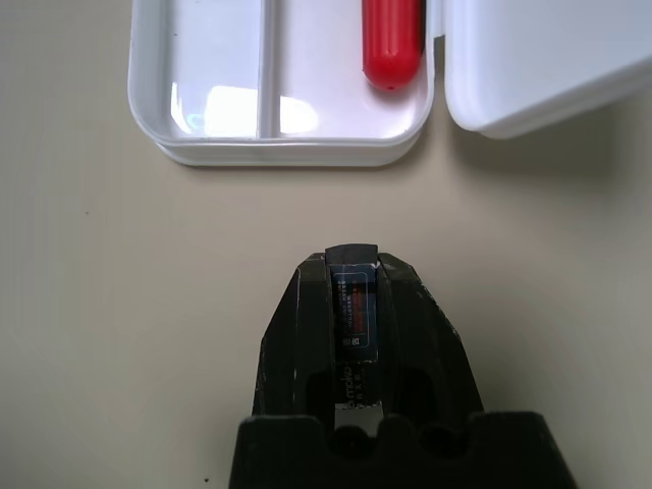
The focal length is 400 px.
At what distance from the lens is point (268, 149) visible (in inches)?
4.55

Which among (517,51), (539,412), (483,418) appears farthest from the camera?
(539,412)

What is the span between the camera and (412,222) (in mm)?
124

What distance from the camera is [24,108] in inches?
5.06

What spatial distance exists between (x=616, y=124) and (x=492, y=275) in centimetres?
6.3

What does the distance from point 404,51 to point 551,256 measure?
0.075m

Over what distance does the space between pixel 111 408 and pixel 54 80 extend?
105 mm

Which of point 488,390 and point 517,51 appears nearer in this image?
point 517,51

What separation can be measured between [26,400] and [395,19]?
0.518 ft

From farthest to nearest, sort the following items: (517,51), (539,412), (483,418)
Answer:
(539,412), (517,51), (483,418)

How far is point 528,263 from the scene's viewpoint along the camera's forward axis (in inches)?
4.78

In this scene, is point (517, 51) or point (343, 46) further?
point (343, 46)

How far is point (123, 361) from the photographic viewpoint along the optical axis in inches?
4.82

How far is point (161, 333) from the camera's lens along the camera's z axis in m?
0.123

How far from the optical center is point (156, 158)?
12.7 cm

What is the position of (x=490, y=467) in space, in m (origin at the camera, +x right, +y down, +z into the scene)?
(0.024, 0.031, 0.055)

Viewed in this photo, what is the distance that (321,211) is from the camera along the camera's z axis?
12.5 cm

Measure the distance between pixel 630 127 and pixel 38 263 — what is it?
7.51 inches

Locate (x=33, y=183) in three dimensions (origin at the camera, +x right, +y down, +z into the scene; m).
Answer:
(-0.091, -0.019, 0.127)

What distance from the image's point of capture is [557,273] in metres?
0.121

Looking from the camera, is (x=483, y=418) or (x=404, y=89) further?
(x=404, y=89)

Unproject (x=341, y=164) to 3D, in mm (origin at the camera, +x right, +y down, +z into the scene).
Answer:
(7, -25, 125)

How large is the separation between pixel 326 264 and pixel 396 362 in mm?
38
